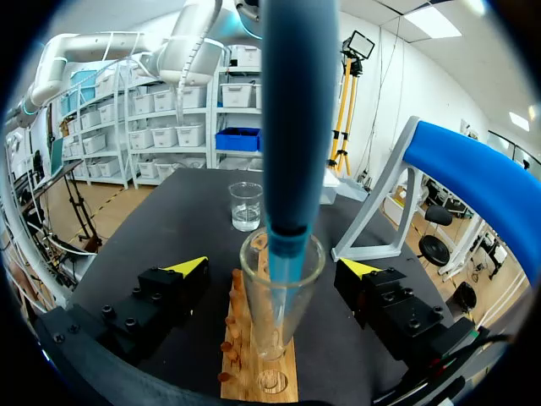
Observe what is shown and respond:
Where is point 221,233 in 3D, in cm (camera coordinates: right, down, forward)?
(-10.5, 7.2, 34.3)

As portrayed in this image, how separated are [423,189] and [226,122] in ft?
9.992

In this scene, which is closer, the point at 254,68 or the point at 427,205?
the point at 254,68

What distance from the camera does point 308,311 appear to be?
212 mm

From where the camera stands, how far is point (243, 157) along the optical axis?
213.9 cm

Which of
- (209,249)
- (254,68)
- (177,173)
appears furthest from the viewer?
(254,68)

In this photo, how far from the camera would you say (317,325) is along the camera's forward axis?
19.2 cm

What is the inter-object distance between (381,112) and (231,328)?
2.745 meters

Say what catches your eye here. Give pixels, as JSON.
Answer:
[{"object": "clear test tube", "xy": [279, 313]}, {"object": "rack", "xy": [253, 372]}]

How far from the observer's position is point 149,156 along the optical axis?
6.580 feet

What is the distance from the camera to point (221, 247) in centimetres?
30.9

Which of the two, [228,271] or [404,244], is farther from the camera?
[404,244]

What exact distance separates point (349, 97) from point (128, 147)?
282.7 centimetres

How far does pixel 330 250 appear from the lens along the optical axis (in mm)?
325

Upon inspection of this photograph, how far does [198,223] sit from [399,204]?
213.2cm

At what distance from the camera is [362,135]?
7.001 ft

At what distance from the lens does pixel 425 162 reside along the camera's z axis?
0.527 ft

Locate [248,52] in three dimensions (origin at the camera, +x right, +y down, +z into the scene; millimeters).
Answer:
(-231, -1340, 1225)
